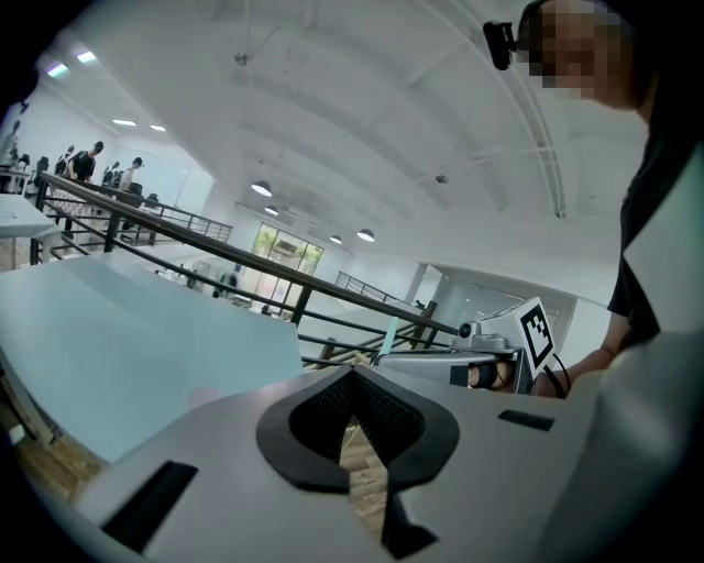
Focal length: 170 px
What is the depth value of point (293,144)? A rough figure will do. I'd estimate 328cm.
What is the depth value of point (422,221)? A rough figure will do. I'd estimate 461cm.
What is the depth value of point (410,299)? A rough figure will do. I'd estimate 471cm.
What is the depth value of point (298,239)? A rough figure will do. I'd estimate 652cm.
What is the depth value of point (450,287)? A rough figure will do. I'd estimate 516cm.
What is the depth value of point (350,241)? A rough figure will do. I'd estimate 689cm.
